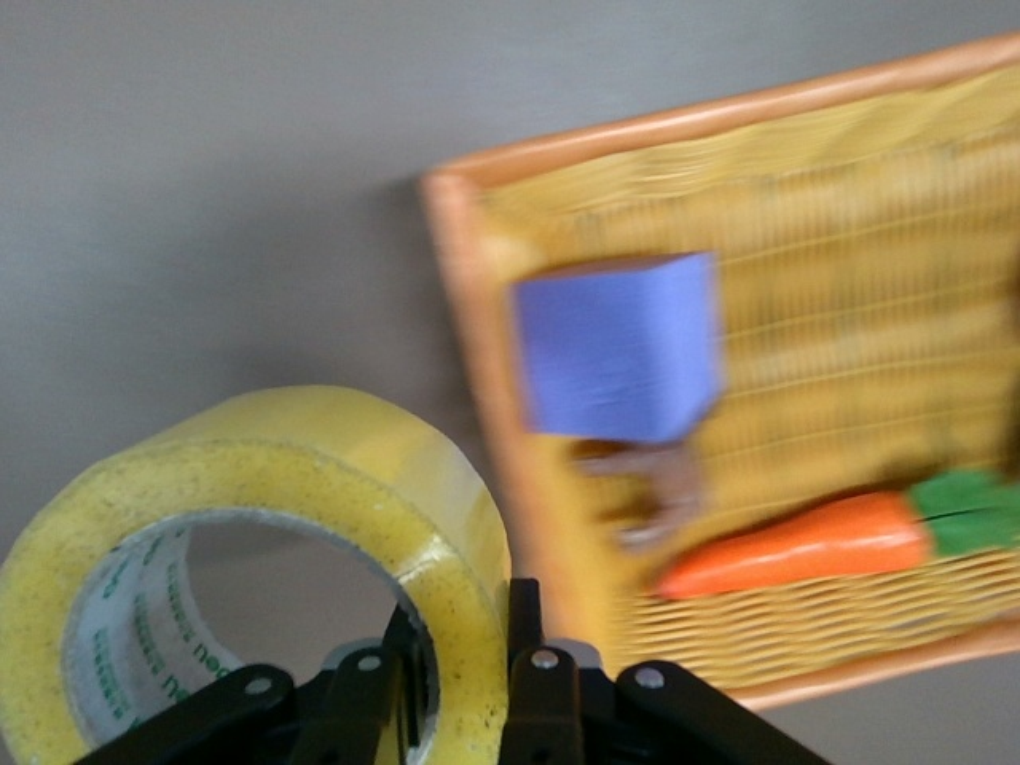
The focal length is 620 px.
- A tight bounding box around the purple cube @ (620, 345) must grow to also include the toy carrot. Which side edge has to be pushed outward, the right or left one?
= right
- If the image centre were the origin and the x-axis pointed right, would the toy carrot's x value be negative or positive?
= positive
- Were both items moved onto the same ray from the camera without changing their distances, which would be the occluded one, the toy carrot or the purple cube @ (620, 345)?
= the toy carrot
- After rotating the image 180 degrees, would the toy carrot be shown lower than the purple cube @ (620, 345)?
= no
